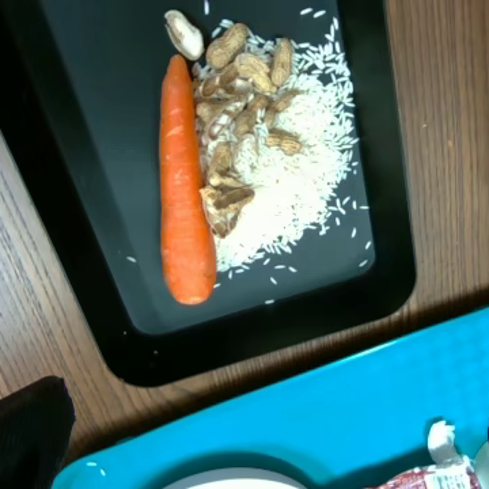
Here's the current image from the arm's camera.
Question: From the end effector's own viewpoint, up or down to point at the teal tray near 328,428? Reply in plain English.
Answer: Aiming the end effector at the teal tray near 328,428 requires, in the camera image, a move down.

Question: From the end effector's own viewpoint, up or down to point at the black tray near 68,56? Reply in plain English.
Answer: Aiming the end effector at the black tray near 68,56 requires, in the camera image, a move up.

Question: Compared with the jaws, is the teal tray near 328,428 on the left or the right? Reply in plain English.
Answer: With respect to the fingers, the teal tray near 328,428 is located on the right.

Question: From the camera, how far is the black tray near 68,56? Reply in plain English.
Answer: From the viewpoint of this photo, the black tray near 68,56 is 8.8 inches away.

Question: What is the Euclidean distance from the gripper fingertips to the carrot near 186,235? Reply in plain English.
Answer: The carrot is located 6.3 inches from the end effector's fingertips.

